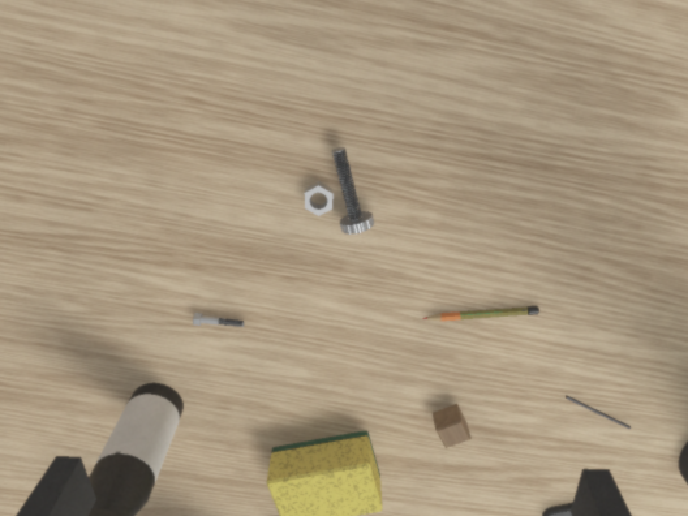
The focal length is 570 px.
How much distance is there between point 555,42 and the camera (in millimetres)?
359

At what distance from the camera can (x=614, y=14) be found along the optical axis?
35.2 centimetres

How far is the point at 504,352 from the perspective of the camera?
18.13 inches

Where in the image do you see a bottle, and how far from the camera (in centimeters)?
(129, 467), 39.6 centimeters

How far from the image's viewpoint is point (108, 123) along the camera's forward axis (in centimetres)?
38.4

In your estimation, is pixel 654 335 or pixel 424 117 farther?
pixel 654 335

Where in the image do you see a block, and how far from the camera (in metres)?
[451, 426], 0.464 metres

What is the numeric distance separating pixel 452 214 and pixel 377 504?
0.832 feet

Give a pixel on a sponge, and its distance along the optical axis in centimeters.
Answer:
(325, 478), 46.6 centimeters

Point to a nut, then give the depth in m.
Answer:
(318, 189), 0.392 m

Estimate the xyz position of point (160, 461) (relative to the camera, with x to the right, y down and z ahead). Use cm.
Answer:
(-13.6, 15.1, 42.6)

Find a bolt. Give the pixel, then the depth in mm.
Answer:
(349,196), 387 mm

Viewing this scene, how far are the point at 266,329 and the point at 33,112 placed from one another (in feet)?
0.723

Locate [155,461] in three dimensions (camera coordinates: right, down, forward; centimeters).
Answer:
(-13.7, 14.8, 41.7)

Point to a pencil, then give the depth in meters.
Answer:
(485, 313), 0.438 meters

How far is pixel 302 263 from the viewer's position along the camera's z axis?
428 mm

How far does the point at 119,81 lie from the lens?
1.221 feet

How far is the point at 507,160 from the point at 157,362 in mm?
314

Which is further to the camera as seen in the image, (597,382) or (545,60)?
(597,382)

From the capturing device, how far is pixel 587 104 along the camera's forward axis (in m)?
0.376

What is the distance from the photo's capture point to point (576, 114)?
0.378 metres

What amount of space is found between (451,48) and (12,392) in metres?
0.439

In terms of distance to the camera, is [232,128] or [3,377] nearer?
[232,128]
